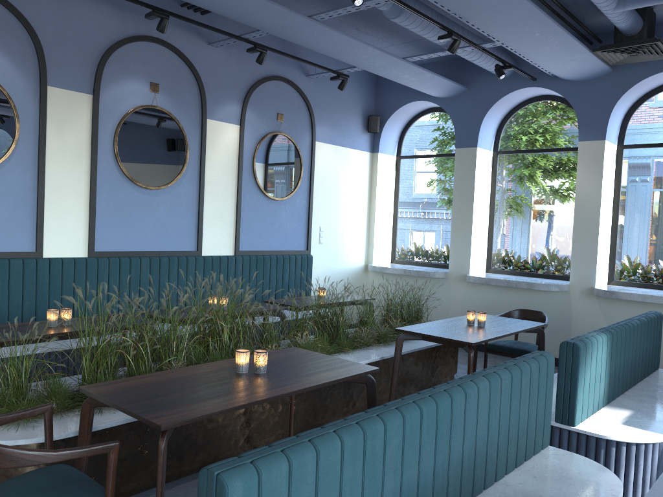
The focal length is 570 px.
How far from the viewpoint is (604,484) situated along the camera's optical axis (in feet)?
8.60

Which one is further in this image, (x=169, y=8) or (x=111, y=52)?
(x=169, y=8)

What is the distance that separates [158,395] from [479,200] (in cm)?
595

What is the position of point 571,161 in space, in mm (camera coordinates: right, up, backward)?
(3036, 1102, -7267)

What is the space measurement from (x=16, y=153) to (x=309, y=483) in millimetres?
4496

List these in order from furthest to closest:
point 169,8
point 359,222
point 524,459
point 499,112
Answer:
point 359,222 > point 499,112 > point 169,8 > point 524,459

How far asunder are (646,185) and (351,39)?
3.85 meters

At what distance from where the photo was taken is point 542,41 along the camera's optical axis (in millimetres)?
5398

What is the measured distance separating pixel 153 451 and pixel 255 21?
12.3ft

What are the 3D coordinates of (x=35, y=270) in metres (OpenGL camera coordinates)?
(-2.60, -0.19, -5.05)

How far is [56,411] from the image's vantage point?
309 cm

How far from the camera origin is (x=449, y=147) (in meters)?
8.41

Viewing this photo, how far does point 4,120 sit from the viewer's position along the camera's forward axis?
4.84 m

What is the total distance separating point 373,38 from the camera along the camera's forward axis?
713 cm

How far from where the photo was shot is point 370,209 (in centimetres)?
873

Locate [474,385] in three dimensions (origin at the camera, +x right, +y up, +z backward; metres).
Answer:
(0.59, -0.57, -2.37)

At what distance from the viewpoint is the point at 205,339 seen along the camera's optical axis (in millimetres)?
3966

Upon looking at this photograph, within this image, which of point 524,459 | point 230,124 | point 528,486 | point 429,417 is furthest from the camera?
point 230,124

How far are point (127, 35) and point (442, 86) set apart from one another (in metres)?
3.84

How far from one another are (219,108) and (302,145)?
139cm

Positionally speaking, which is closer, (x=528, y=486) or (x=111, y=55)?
(x=528, y=486)

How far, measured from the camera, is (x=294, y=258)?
7476mm

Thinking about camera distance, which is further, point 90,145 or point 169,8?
point 169,8
